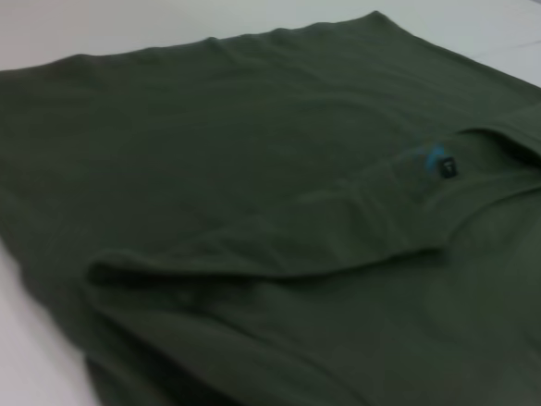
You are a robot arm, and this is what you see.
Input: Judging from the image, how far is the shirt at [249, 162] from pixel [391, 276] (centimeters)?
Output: 12.9 cm
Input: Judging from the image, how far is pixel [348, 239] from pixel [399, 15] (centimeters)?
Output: 48.5 cm
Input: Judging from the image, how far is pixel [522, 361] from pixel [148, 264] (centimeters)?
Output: 18.9 cm
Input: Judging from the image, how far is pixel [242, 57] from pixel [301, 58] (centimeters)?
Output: 5.9 cm
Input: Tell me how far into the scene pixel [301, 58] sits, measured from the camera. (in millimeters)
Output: 552 mm
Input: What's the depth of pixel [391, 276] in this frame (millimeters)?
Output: 314 mm
